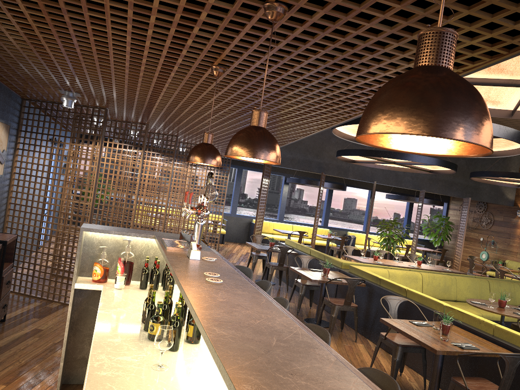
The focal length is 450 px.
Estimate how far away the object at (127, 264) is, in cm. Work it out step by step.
Edges: (124, 239), (116, 281)
Actual size ≈ 36.5 cm
Size in the image = √((124 - 116)² + (281 - 239)²) = 43 px
Depth = focal length · actual size / size in the image = 450 · 36.5 / 43 = 382.0 cm
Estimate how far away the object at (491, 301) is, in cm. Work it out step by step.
Edges: (492, 293), (490, 307)
Actual size ≈ 20.8 cm
Size in the image = √((492 - 490)² + (307 - 293)²) = 14 px
Depth = focal length · actual size / size in the image = 450 · 20.8 / 14 = 668.6 cm
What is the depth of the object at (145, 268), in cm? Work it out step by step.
Edges: (147, 256), (141, 280)
Actual size ≈ 21.8 cm
Size in the image = √((147 - 141)² + (280 - 256)²) = 25 px
Depth = focal length · actual size / size in the image = 450 · 21.8 / 25 = 392.4 cm
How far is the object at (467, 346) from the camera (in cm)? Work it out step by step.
Edges: (451, 343), (479, 349)
Actual size ≈ 27.0 cm
Size in the image = √((479 - 451)² + (349 - 343)²) = 29 px
Depth = focal length · actual size / size in the image = 450 · 27.0 / 29 = 419.0 cm
